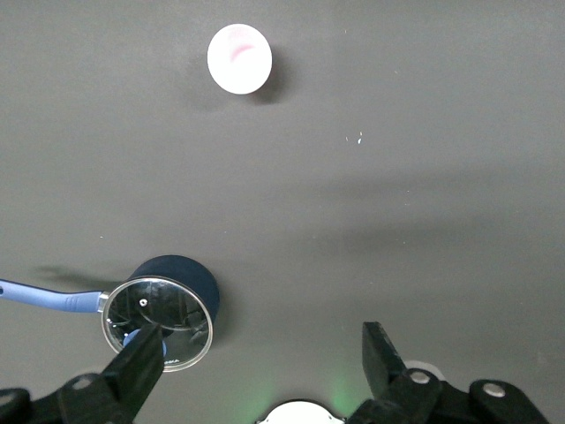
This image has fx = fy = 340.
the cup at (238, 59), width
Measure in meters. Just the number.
0.08
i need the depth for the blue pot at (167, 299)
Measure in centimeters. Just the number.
53
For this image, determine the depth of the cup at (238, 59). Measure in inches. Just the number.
19
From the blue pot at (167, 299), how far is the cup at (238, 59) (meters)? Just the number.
0.37
